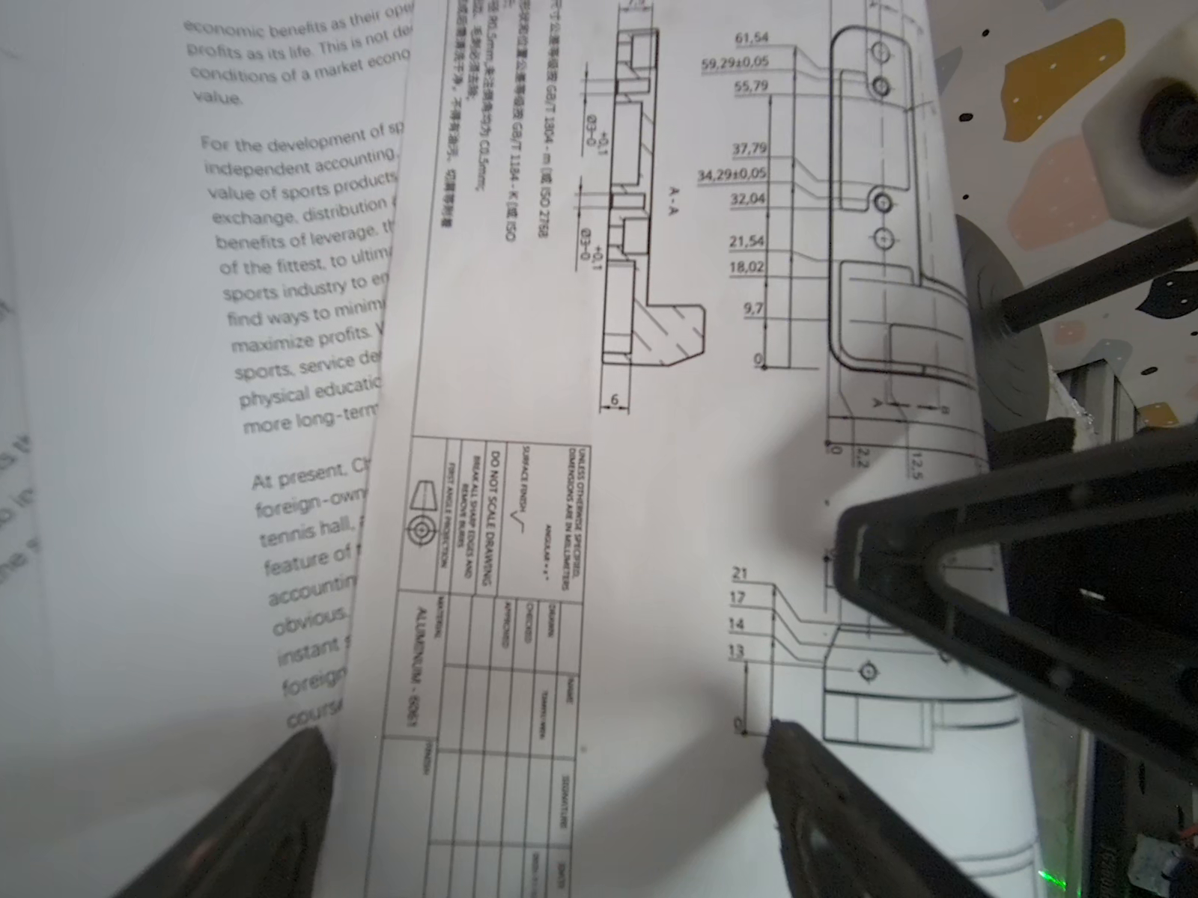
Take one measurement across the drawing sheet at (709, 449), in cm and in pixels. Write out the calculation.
Real span ≈ 13.7 cm
Endpoints: (374, 449), (983, 449)
Span in pixels = 983 − 374 = 609 px
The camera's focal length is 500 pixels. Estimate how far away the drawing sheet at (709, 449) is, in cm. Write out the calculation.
Distance = focal length × real span / span in pixels = 500 × 13.7 / 609 = 11.2 cm
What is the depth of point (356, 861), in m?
0.09
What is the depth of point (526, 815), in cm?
9.9
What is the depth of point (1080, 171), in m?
0.29
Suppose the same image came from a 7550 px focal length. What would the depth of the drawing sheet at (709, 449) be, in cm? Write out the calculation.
Distance = focal length × real span / span in pixels = 7550 × 13.7 / 609 = 169.8 cm
